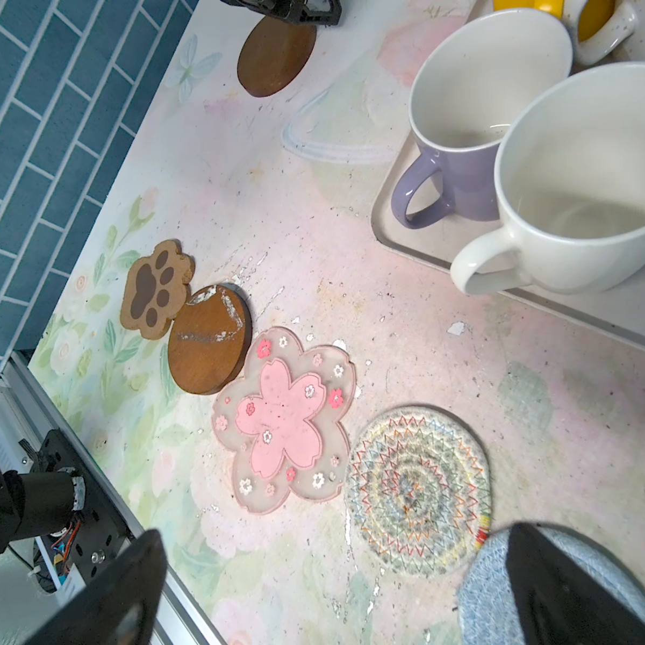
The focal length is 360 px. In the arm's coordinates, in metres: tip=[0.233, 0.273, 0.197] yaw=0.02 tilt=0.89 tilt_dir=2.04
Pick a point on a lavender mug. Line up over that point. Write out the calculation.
Lavender mug: pixel (507, 57)
Spot straight below the gripper: (453, 492)
Offset right in the image: about 0.070 m
Offset up in the image: about 0.246 m
Image right, in the arm's axes = (cos(yaw), sin(yaw)) = (cos(0.02), sin(0.02)) = (1.000, 0.020)
Image up, in the arm's axes = (-sin(yaw), cos(yaw)) = (-0.020, 1.000)
Move = offset right * image right + offset up * image up = 0.070 * (1.000, 0.020) + 0.246 * (-0.020, 1.000) = (0.065, 0.247) m
New position = tip + move = (0.233, 0.273) + (0.065, 0.247) = (0.298, 0.520) m
Length of the move = sqrt(0.065^2 + 0.247^2) = 0.255 m
Lined up to begin with (within 0.02 m)? 0.255 >= 0.02, so no
